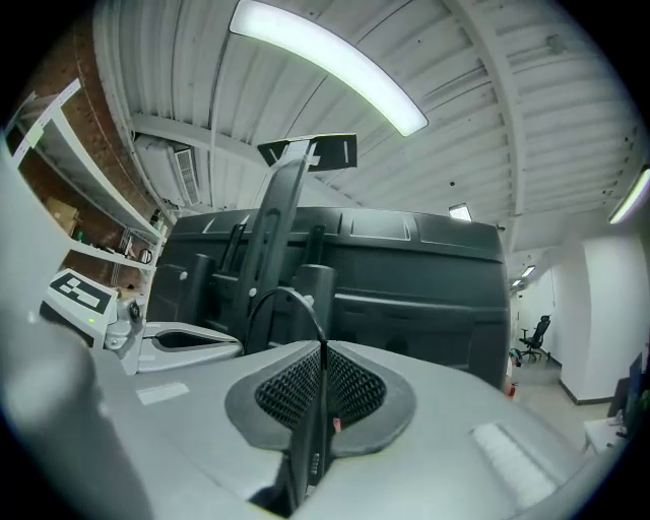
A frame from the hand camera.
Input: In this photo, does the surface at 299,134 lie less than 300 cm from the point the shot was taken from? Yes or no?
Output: yes
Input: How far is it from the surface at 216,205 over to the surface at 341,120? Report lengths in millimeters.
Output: That's roughly 2637 mm.
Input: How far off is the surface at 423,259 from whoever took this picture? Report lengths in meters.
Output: 0.279 m from the camera.
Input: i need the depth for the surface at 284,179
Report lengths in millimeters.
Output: Roughly 268 mm.
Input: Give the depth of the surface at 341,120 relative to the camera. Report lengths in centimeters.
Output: Around 100.2 cm.
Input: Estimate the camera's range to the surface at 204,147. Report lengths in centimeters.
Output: Around 104.4 cm.
